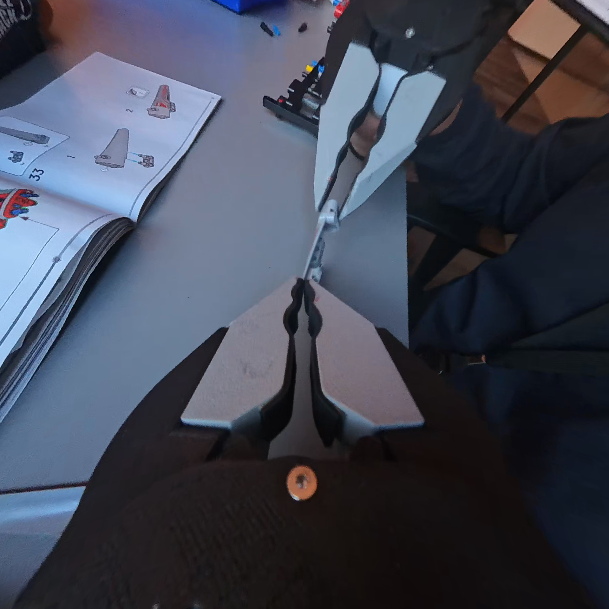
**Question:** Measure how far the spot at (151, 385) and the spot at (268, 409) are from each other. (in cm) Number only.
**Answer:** 11.0

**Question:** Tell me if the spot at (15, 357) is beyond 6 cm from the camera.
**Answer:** Yes

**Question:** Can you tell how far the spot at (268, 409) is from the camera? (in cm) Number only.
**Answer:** 6.8

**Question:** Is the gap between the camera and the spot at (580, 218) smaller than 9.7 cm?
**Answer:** No

